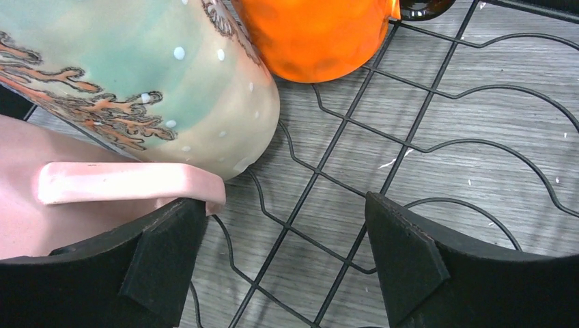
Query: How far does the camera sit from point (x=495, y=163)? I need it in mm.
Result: 169 mm
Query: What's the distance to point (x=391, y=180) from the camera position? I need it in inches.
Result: 6.9 in
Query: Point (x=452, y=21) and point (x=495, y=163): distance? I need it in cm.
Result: 10.3 cm
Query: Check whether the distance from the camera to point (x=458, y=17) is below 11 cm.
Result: No
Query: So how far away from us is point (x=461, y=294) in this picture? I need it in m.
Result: 0.068 m
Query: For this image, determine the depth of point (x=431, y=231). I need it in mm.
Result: 95 mm
